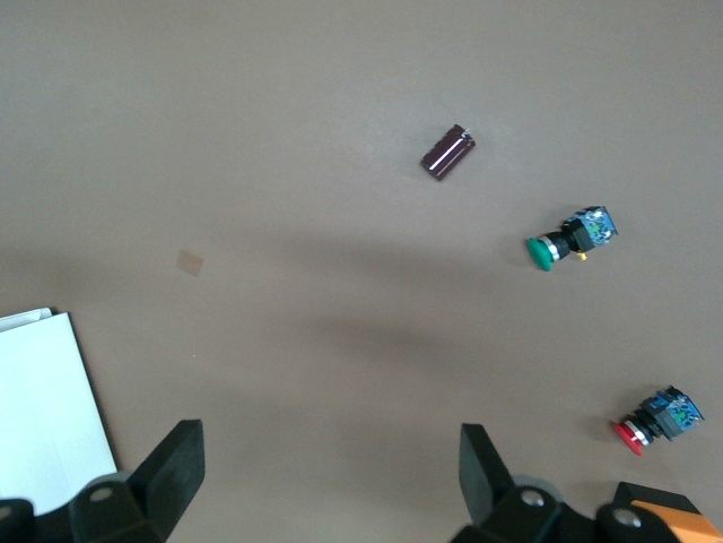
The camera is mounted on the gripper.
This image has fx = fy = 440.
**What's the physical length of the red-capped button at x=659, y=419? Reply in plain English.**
I'd say 7.9 cm.

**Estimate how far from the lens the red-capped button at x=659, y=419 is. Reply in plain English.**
Maybe 45.4 cm.

